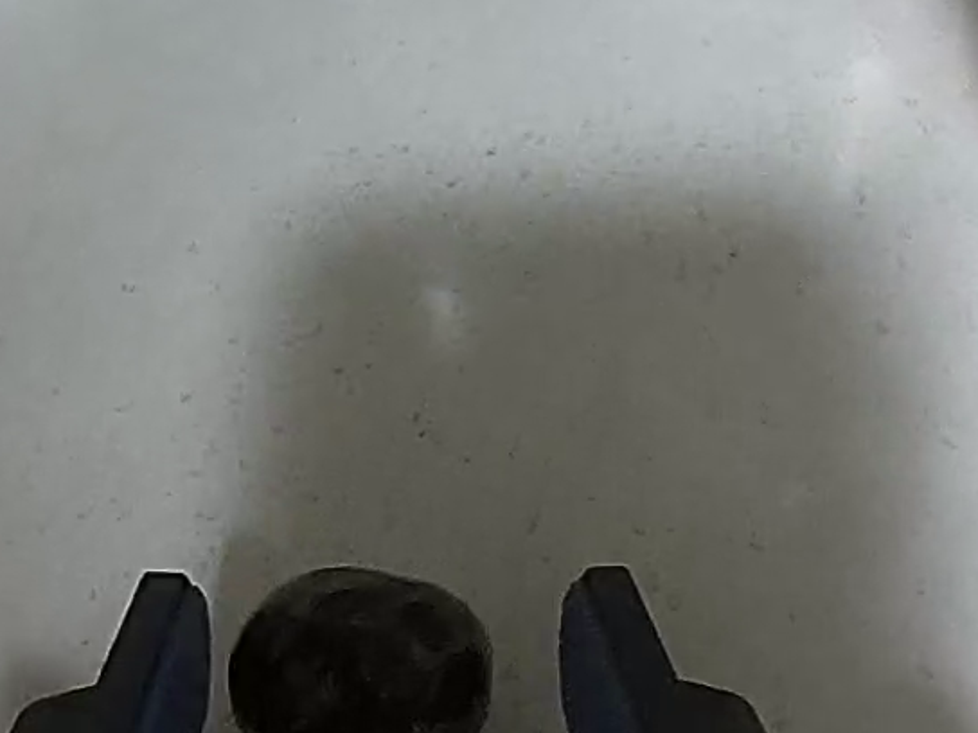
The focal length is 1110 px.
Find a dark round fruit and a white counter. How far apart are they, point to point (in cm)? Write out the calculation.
Dark round fruit: pixel (360, 681), depth ≈ 10.7 cm
White counter: pixel (545, 295), depth ≈ 16.8 cm
Gap across the image ≈ 4.8 cm
Depth gap = 16.8 - 10.7 = 6.1 cm
Straight-line distance = sqrt(gap across the image^2 + depth gap^2) = sqrt(4.8^2 + 6.1^2) = 7.8 cm
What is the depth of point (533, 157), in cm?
18.6
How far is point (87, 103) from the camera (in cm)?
21.7
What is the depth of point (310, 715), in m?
0.108
